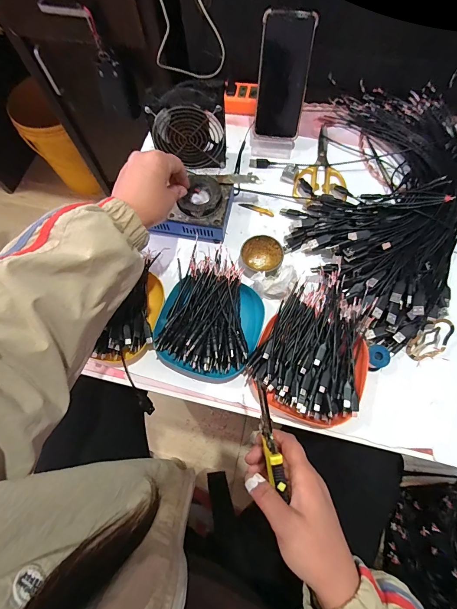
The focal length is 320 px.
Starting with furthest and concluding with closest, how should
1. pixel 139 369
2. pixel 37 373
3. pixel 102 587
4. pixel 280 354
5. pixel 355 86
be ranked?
pixel 355 86, pixel 139 369, pixel 280 354, pixel 37 373, pixel 102 587

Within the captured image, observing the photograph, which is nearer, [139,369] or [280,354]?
[280,354]

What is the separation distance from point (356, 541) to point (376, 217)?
441mm

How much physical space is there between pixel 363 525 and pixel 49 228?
51.2 centimetres

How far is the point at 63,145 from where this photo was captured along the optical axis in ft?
3.326

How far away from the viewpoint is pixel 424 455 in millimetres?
381

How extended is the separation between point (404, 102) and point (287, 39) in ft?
0.800

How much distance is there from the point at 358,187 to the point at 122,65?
50.9 centimetres

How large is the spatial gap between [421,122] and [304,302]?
40.5 cm

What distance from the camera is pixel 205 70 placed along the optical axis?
58.1 cm

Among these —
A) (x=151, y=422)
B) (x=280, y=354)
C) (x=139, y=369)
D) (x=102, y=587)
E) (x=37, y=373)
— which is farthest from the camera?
(x=151, y=422)

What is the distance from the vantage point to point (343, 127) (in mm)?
585

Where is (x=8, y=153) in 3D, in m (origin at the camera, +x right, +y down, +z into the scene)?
(-0.816, -0.559, 1.174)

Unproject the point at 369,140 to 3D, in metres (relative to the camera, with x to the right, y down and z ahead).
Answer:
(0.254, -0.296, 0.570)

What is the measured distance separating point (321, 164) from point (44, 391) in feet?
1.755

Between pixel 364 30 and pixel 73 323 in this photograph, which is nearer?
pixel 73 323

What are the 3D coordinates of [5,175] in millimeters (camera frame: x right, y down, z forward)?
(-862, -500, 1226)

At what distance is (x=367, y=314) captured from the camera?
41.8cm

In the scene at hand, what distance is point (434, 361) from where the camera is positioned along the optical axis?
422 millimetres

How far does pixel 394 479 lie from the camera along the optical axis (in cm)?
41.9

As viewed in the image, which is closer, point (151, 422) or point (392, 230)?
point (392, 230)

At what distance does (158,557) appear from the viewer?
25.5cm

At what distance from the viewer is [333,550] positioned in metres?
0.258
